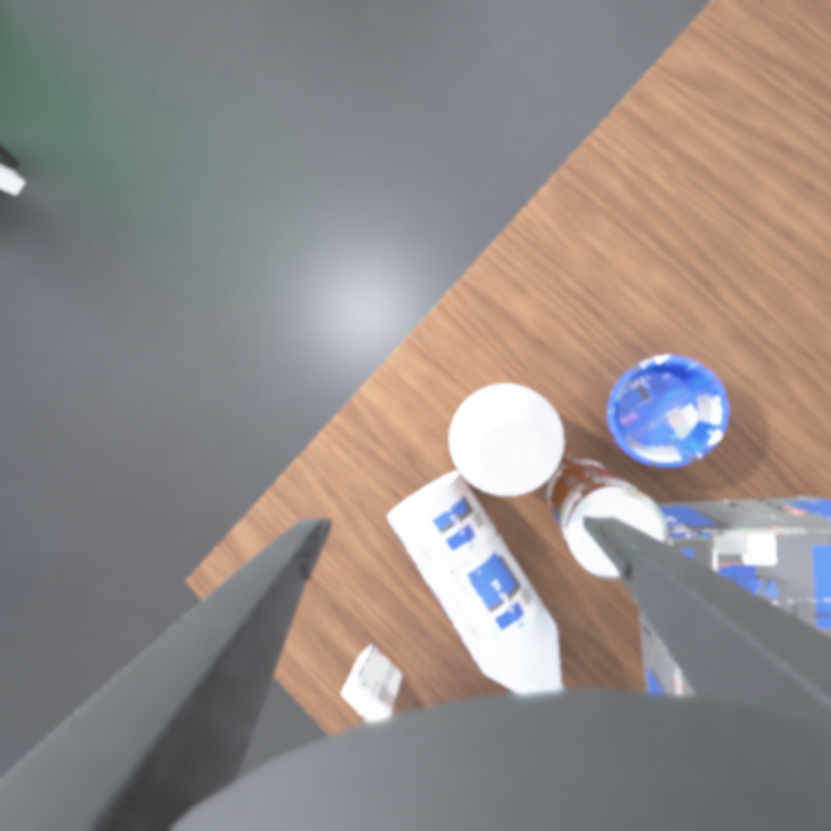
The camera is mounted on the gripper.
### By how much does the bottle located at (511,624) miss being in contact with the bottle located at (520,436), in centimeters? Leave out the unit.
1.7

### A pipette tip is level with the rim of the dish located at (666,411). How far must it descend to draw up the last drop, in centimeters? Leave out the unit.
2.1

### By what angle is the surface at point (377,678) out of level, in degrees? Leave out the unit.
90

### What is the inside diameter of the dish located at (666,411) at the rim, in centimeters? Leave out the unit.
7.5

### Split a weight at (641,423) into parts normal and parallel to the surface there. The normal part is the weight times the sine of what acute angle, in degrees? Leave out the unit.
90

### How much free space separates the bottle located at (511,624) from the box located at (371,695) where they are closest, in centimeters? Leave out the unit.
8.0

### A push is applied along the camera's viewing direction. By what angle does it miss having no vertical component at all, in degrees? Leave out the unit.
81

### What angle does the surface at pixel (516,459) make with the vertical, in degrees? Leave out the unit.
90

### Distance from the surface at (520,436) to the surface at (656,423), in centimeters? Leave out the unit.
21.6

